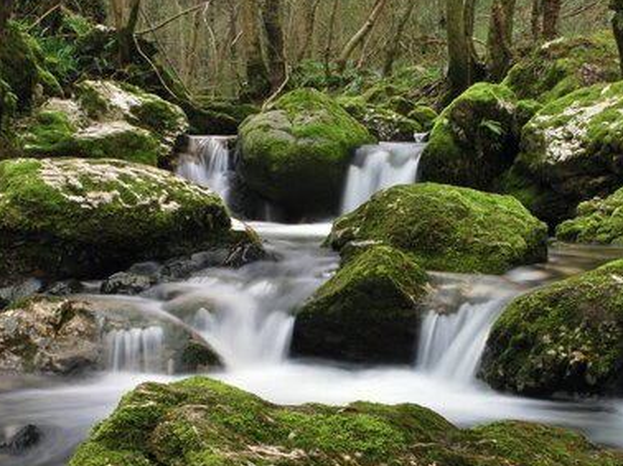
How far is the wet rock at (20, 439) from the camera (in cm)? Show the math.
Edge pixels: (0, 446), (42, 433)
Actual size ≈ 27.5 cm
Size in the image = √((42 - 0)² + (446 - 433)²) = 44 px
Focal length ≈ 720 px
Distance from the camera = focal length × actual size / size in the image = 720 × 27.5 / 44 = 450.0 cm
